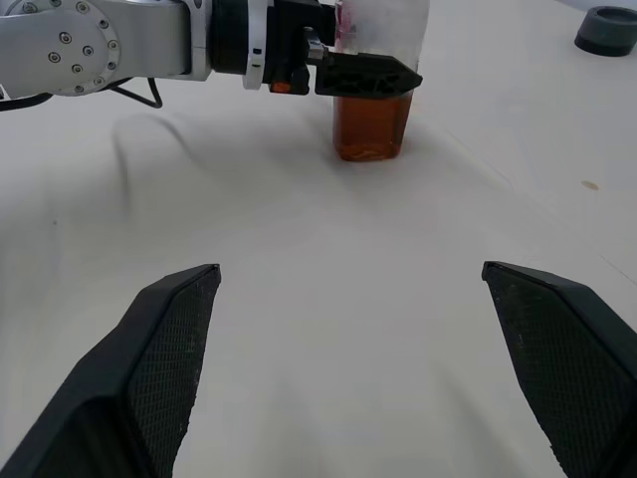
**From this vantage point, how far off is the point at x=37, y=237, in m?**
0.276 m

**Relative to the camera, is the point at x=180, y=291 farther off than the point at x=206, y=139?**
Nope

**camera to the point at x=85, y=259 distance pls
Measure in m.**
0.262 m

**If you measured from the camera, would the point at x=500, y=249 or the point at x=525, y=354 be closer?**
The point at x=525, y=354

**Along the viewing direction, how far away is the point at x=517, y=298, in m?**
0.088 m

